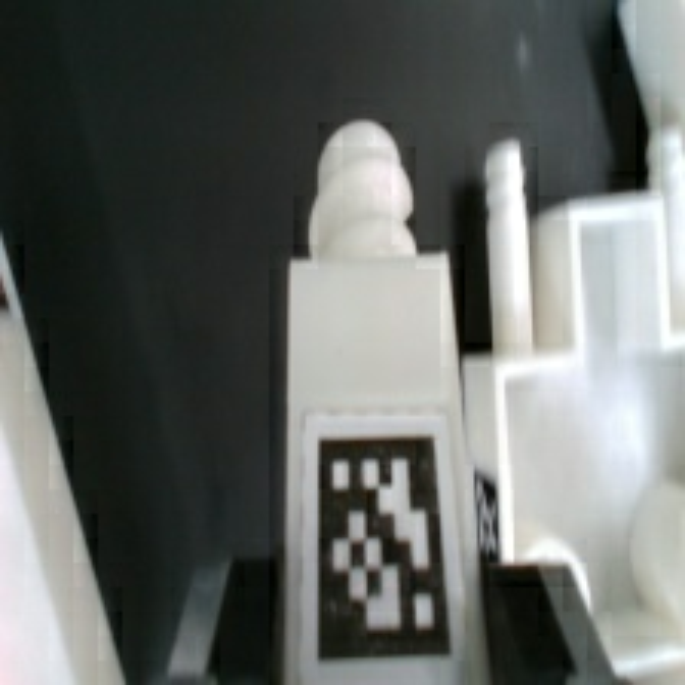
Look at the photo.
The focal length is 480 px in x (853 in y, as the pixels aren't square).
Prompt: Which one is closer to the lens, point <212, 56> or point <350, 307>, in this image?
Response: Of point <212, 56> and point <350, 307>, nearest the camera position is point <350, 307>.

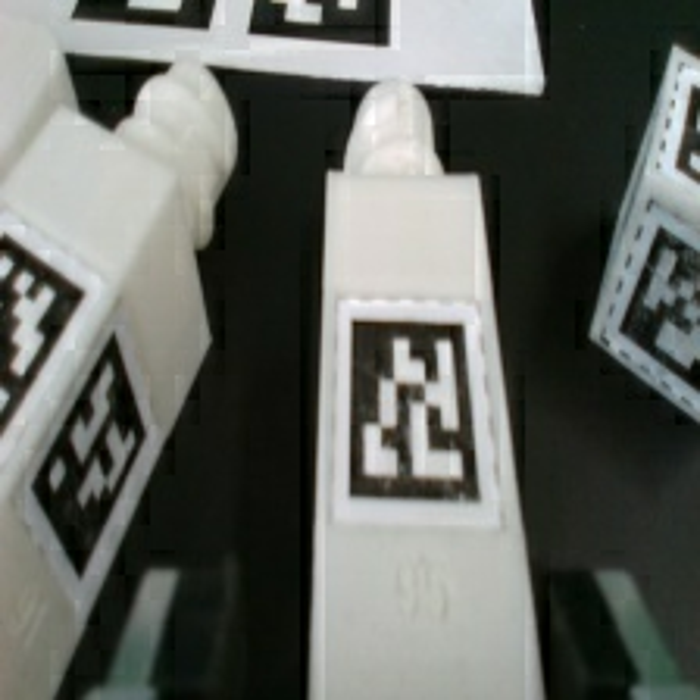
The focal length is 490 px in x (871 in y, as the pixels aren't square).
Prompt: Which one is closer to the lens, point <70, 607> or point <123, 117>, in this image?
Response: Of point <70, 607> and point <123, 117>, nearest the camera position is point <70, 607>.

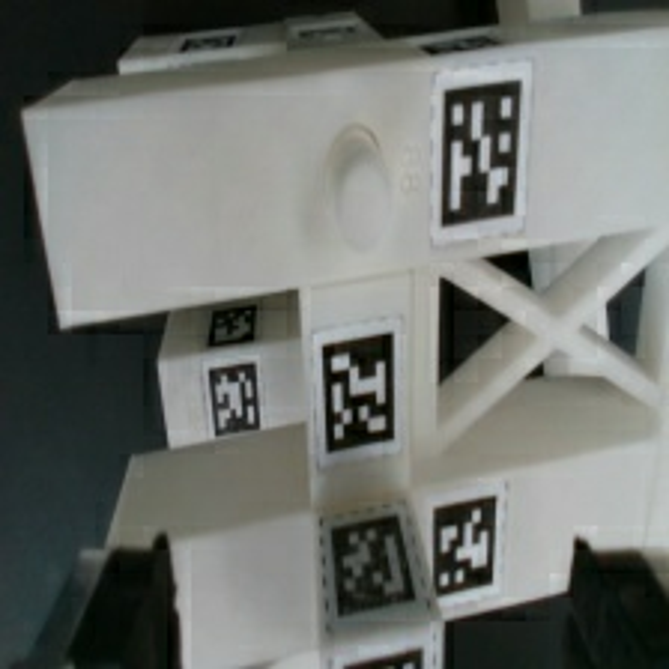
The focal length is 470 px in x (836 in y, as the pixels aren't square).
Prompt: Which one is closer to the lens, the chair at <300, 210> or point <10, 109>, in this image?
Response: Of the chair at <300, 210> and point <10, 109>, nearest the camera position is the chair at <300, 210>.

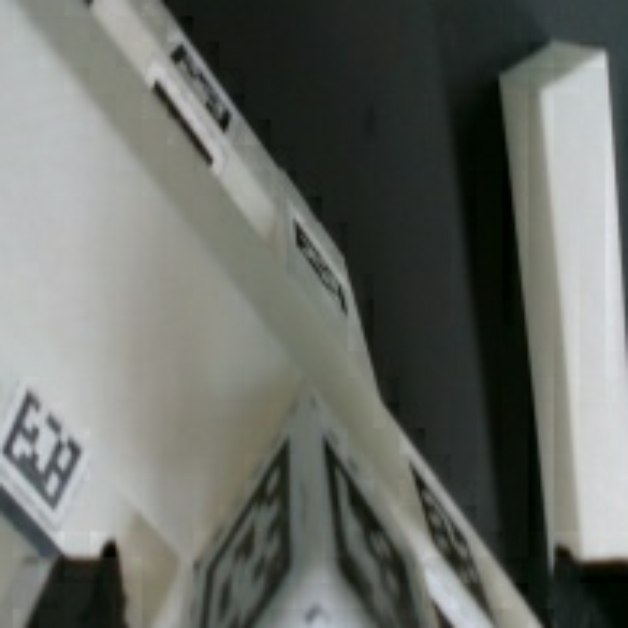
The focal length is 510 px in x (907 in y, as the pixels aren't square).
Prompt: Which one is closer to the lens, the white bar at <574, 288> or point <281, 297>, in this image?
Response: Of the white bar at <574, 288> and point <281, 297>, nearest the camera position is point <281, 297>.

